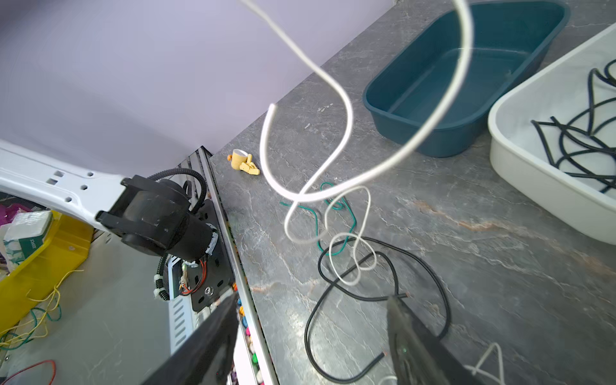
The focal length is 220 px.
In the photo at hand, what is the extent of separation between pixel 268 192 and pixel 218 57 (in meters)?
0.35

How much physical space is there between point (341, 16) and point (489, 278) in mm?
664

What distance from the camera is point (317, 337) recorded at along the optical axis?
238mm

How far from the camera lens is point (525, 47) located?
313 mm

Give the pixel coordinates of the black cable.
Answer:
(325, 294)

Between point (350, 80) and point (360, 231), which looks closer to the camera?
point (360, 231)

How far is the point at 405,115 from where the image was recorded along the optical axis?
0.36 m

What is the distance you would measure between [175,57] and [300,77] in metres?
0.31

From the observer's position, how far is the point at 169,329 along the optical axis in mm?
323

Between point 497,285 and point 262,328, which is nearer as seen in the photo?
point 497,285

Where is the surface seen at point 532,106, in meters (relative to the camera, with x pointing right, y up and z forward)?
(0.247, 0.083, 0.241)

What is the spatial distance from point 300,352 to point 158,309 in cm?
26.4

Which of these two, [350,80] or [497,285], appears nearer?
[497,285]

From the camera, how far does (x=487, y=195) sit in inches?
9.61

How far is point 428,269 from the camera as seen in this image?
22.5cm

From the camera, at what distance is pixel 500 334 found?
18.3cm

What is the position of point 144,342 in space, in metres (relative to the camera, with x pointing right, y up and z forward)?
(-0.254, -0.225, 0.328)

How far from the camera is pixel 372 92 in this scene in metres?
0.34
